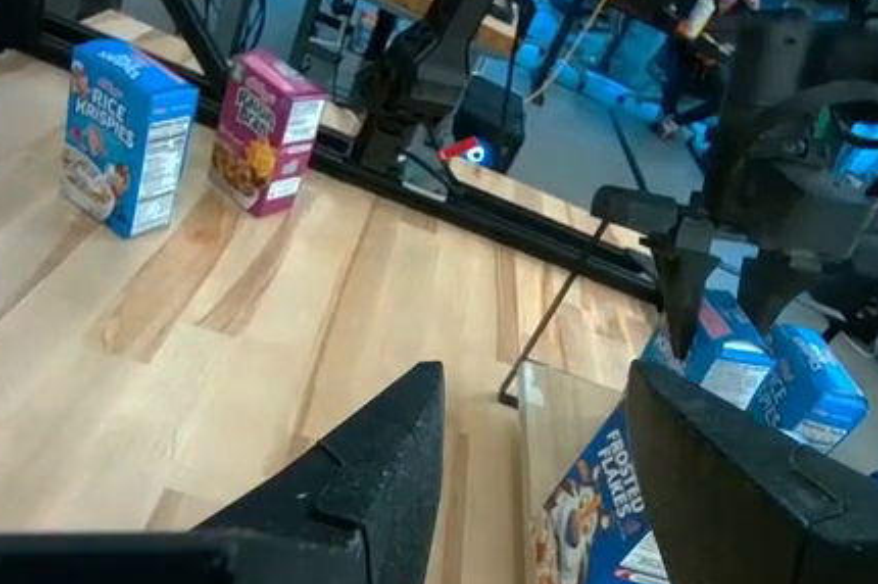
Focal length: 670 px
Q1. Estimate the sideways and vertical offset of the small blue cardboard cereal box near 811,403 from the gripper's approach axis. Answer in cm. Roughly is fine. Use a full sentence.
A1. The alignment correction needed for the small blue cardboard cereal box near 811,403 in the end effector's frame is 19 cm to the right and 16 cm down.

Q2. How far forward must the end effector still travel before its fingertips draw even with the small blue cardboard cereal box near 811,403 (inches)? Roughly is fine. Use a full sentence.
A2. The forward distance from the fingertips along the tool axis to the small blue cardboard cereal box near 811,403 is 10 in.

